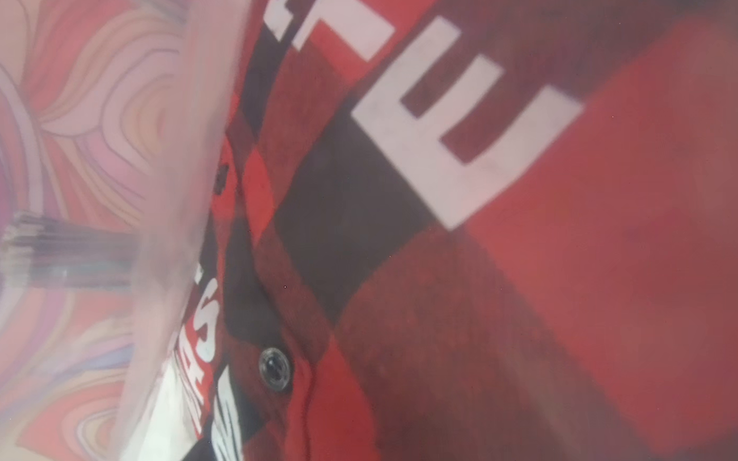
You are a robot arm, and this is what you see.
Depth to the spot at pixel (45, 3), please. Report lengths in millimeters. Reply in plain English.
Its depth is about 485 millimeters.
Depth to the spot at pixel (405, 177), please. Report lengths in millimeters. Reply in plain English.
Its depth is about 86 millimeters.
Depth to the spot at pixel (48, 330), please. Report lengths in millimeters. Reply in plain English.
Its depth is about 475 millimeters.
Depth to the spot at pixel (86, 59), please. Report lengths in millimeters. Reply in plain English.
Its depth is about 521 millimeters.
